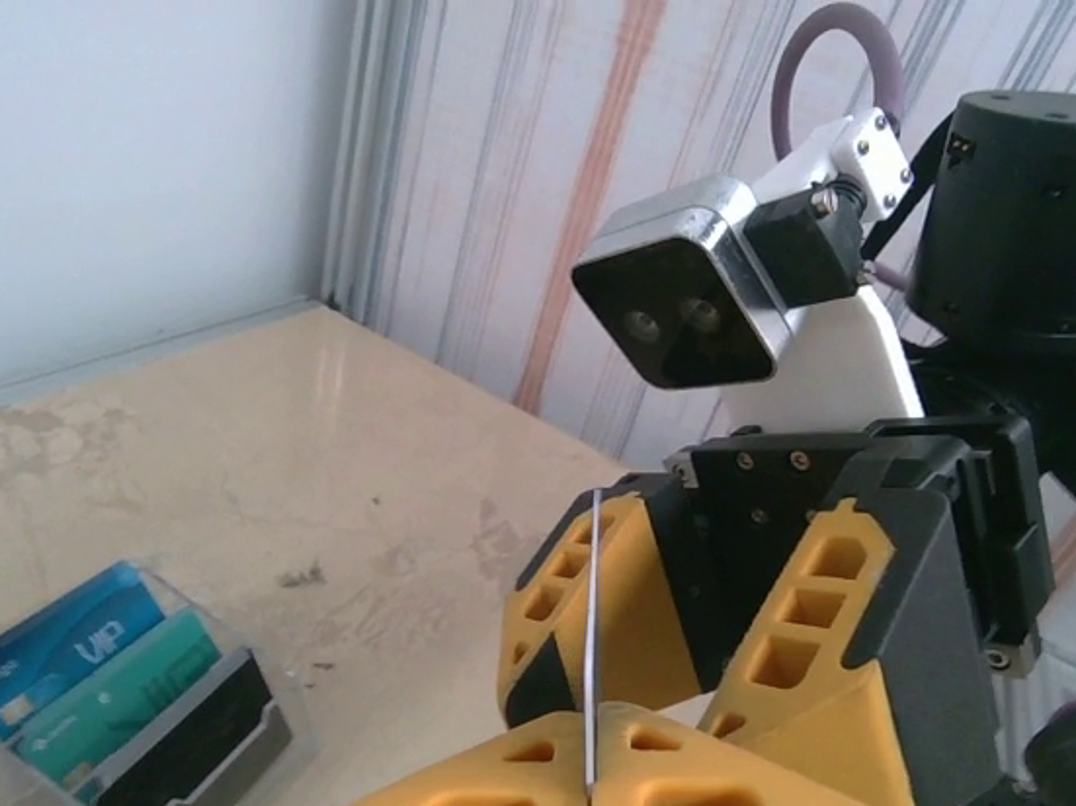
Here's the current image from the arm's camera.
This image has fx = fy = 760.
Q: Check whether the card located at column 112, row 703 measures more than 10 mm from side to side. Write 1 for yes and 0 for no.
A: 1
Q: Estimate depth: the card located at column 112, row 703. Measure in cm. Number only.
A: 33
